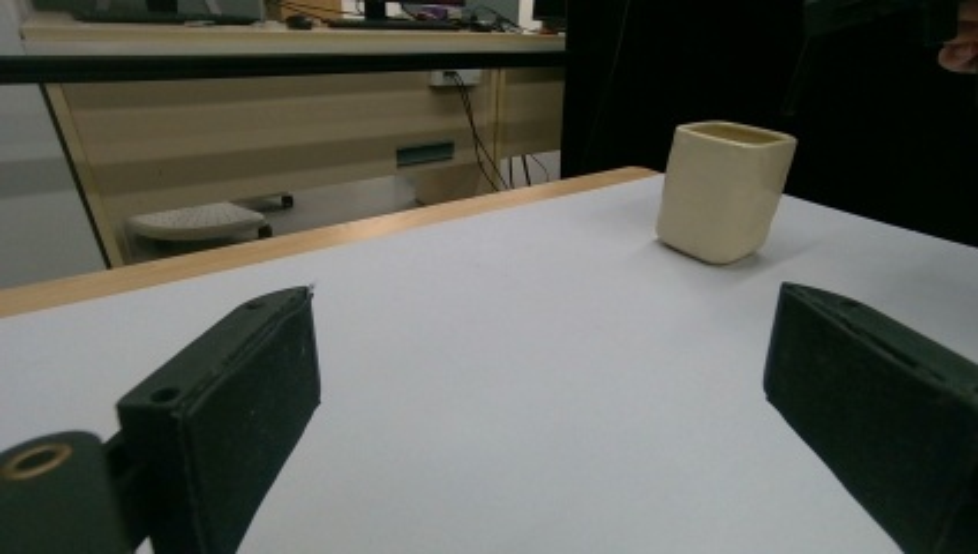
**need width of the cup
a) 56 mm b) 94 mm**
b) 94 mm

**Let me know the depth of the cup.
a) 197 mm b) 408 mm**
b) 408 mm

